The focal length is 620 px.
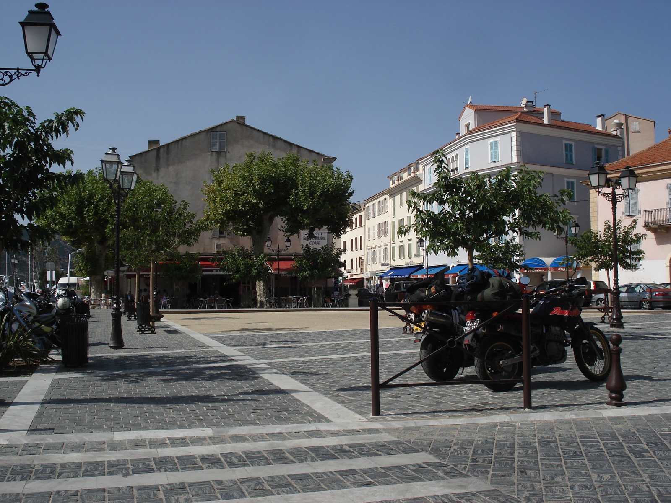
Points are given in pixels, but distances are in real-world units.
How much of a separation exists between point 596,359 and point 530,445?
3.43 metres

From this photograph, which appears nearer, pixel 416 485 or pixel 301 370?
pixel 416 485

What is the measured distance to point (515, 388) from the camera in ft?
25.8

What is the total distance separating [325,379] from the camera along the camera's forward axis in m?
8.88

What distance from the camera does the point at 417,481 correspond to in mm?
4246

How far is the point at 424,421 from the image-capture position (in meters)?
6.14

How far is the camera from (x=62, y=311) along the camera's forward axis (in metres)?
13.1

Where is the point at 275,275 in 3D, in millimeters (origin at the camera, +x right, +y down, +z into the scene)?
(-4087, 1649, 42125)

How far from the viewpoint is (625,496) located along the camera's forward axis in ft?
13.0

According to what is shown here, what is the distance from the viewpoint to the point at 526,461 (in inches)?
187

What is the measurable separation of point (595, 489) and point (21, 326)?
9.00 m

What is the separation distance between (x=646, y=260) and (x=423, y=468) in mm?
35090

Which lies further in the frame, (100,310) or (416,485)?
(100,310)

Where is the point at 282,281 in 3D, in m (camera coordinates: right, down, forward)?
(-3.76, 2.11, 43.28)

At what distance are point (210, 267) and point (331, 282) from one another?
10.8 metres

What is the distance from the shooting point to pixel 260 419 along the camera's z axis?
632 cm

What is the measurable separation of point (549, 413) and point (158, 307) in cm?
3373

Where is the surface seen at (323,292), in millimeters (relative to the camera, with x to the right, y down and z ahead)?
(-834, 2884, 43000)

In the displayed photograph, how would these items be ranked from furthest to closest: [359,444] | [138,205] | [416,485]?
[138,205], [359,444], [416,485]

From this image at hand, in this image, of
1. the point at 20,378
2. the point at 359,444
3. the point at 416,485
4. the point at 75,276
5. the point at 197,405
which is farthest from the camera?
the point at 75,276

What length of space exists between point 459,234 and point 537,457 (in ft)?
31.2

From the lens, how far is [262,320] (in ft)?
83.5
